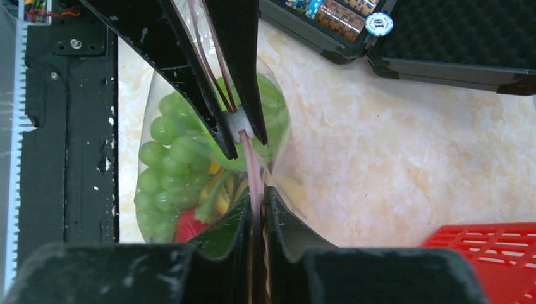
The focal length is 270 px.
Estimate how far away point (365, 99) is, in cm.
44.4
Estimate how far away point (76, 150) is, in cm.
37.4
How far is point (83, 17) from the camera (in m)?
0.397
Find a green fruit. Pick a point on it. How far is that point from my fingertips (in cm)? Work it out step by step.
Where the fingertips would meet: at (260, 191), depth ≈ 14.9 cm
Green fruit: at (153, 151), depth ≈ 20.8 cm
Forward = object depth - fingertip depth = 20.8 - 14.9 = 5.9 cm
Right of the fingertips ≈ -8.4 cm
Down from the fingertips ≈ -2.2 cm
Distance = sqrt(forward^2 + right^2 + down^2) = sqrt(5.9^2 + (-8.4)^2 + (-2.2)^2) = 10.5 cm
